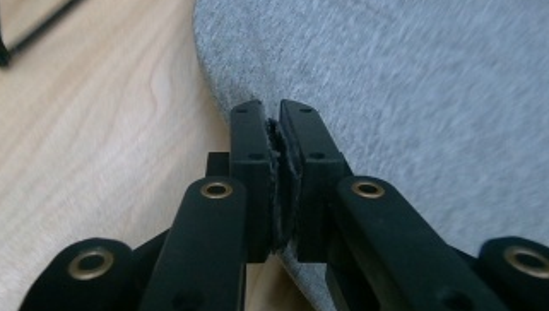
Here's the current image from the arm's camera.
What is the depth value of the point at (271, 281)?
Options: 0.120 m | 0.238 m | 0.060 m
0.120 m
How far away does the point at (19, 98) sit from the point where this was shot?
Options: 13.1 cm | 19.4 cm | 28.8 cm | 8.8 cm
13.1 cm
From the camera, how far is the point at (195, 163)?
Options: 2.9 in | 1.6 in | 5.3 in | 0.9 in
5.3 in
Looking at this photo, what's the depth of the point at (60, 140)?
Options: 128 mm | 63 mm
128 mm
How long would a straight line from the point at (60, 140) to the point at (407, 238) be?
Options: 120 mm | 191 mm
120 mm
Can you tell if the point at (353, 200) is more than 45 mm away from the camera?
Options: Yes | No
Yes
